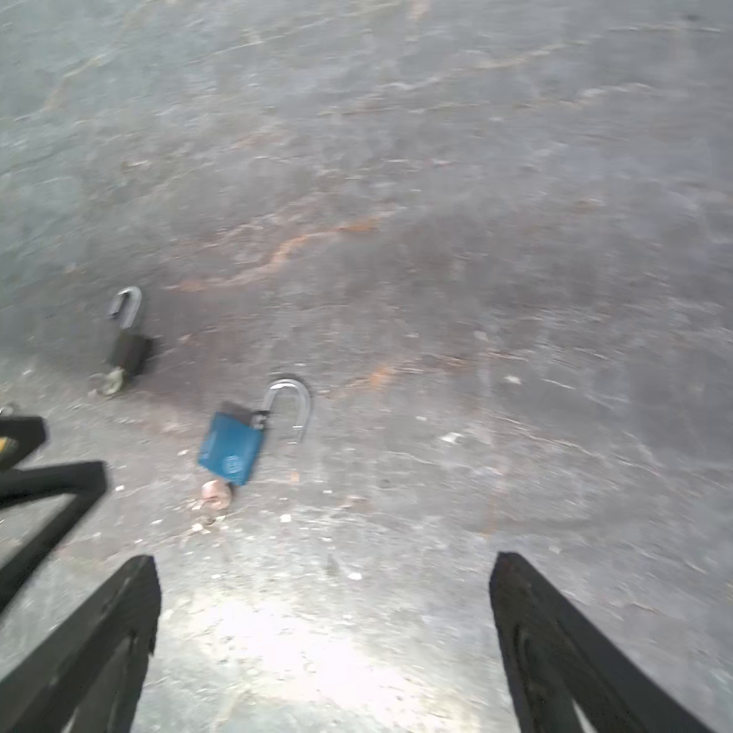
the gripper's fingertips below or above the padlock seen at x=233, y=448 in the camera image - Below
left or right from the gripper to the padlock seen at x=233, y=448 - Left
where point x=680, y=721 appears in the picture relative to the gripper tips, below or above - Below
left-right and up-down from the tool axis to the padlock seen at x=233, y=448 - 5.8 centimeters left, then 8.6 centimeters down
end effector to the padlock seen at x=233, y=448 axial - 15.2 centimeters
